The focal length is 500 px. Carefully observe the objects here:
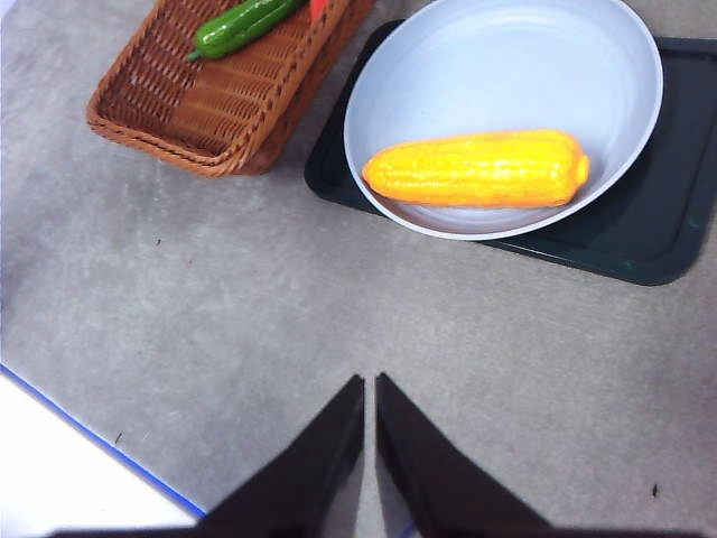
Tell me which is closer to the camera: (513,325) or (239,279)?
(513,325)

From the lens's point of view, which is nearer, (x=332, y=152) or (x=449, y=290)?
(x=449, y=290)

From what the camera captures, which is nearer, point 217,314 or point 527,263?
point 527,263

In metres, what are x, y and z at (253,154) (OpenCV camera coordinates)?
(-0.086, -0.086, 0.383)

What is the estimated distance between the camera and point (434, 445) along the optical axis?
84mm

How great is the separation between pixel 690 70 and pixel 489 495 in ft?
1.139

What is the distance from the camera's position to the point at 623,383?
10.62 inches

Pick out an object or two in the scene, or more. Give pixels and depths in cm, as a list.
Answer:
- green vegetable (241, 25): 46.0 cm

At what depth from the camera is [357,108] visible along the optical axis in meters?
0.372

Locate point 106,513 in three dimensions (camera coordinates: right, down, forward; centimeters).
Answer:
(-18.1, 17.1, 35.1)

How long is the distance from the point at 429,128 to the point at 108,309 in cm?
30.1

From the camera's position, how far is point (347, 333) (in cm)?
33.8

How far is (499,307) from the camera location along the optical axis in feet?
1.012

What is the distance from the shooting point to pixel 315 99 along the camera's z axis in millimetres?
432

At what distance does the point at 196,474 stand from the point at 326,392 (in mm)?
105

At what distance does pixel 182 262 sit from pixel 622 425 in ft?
1.094

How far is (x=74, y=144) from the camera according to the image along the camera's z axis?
1.742ft

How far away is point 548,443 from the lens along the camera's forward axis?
272 millimetres
